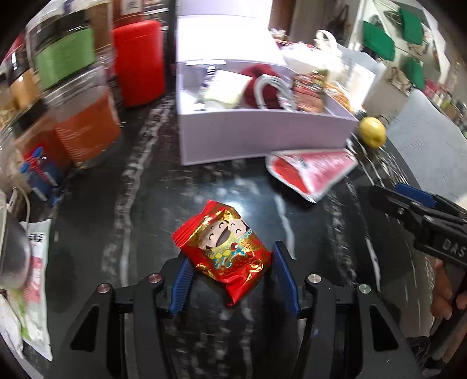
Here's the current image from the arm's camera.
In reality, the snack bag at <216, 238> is forty millimetres wide.
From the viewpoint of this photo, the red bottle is one hundred ninety-nine millimetres away.
